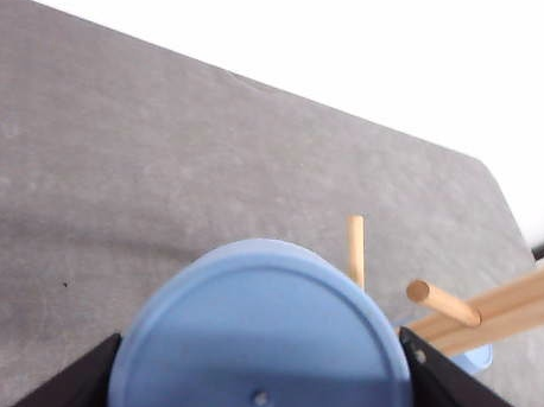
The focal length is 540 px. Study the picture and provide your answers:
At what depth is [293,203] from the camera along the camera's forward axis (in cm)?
60.7

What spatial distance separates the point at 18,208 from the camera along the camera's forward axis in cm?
39.8

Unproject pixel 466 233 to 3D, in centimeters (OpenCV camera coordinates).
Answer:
(29.9, 4.6, 83.9)

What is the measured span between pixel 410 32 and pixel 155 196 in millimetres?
404

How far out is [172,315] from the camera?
0.310ft

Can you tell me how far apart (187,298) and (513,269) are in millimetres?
885

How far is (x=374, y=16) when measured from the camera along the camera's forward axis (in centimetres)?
64.9

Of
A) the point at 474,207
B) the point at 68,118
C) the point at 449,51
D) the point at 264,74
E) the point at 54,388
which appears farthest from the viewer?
the point at 474,207

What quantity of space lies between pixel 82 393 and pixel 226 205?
1.460 ft

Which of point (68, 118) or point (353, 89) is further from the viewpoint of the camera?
point (353, 89)

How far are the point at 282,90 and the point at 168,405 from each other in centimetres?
64.4

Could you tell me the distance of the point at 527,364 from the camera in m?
0.754

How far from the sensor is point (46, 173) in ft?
1.403

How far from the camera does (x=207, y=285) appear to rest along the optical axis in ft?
0.314

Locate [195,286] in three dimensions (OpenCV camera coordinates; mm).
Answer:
(-14, 15, 96)

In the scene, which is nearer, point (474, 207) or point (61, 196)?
point (61, 196)

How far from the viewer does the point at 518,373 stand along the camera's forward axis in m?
0.726

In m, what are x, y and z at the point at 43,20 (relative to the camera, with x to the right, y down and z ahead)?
(-0.214, -0.171, 0.509)

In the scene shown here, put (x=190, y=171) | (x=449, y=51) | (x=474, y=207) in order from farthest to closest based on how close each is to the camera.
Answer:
(x=474, y=207), (x=449, y=51), (x=190, y=171)

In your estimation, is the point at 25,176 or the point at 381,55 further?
the point at 381,55

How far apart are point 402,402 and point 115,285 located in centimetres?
35.0

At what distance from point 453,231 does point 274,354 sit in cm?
76.7

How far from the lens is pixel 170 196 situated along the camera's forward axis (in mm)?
497
